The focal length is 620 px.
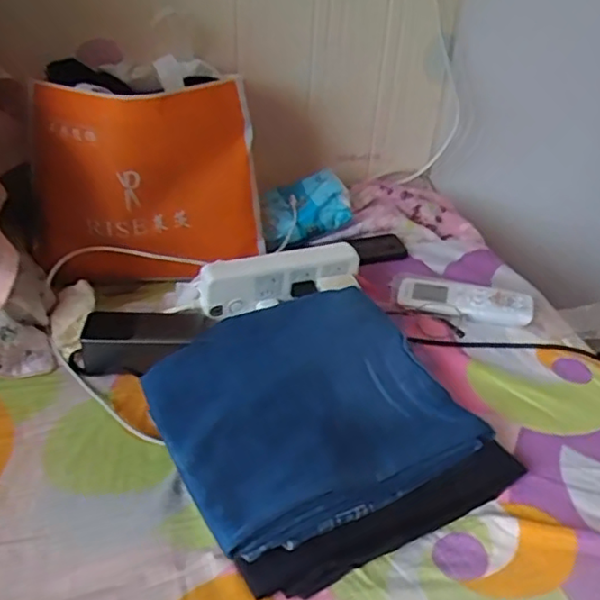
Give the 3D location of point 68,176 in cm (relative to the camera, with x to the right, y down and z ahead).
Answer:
(-28.7, -15.3, 76.5)

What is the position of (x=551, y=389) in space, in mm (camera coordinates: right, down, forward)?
(264, 94, 649)

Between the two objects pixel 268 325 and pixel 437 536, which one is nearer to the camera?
pixel 437 536

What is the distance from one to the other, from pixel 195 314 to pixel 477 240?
1.494 ft

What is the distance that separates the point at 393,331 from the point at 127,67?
44.4 cm

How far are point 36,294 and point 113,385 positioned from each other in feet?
0.455

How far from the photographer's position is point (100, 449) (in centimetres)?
58.0

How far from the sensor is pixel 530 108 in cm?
104.7

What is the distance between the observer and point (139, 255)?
72.1 centimetres

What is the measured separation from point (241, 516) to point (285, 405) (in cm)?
12.6

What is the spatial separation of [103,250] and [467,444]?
17.47 inches

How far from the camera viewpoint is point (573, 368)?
668mm

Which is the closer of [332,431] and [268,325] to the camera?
[332,431]

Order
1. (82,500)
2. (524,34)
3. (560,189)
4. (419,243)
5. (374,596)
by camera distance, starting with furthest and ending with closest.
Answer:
(560,189) → (524,34) → (419,243) → (82,500) → (374,596)

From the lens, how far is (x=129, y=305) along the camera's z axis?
2.518 feet

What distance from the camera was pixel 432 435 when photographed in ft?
1.803

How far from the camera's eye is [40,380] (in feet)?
2.119

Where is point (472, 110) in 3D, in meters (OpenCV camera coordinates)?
(0.272, -0.299, 0.978)

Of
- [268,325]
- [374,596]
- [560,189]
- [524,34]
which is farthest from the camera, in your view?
[560,189]

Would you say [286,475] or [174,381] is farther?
[174,381]

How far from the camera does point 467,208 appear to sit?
1062 millimetres

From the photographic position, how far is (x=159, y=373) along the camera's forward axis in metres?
0.584

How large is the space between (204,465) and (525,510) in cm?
27.6
